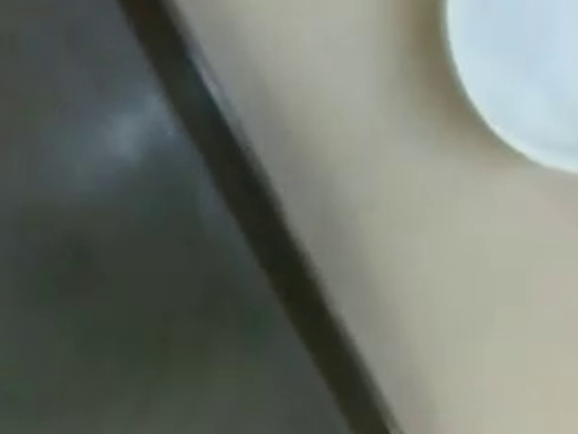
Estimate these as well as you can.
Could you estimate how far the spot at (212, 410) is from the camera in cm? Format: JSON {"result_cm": 33.4}
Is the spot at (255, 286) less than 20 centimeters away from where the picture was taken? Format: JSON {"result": false}
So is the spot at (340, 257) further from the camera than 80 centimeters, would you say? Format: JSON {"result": false}
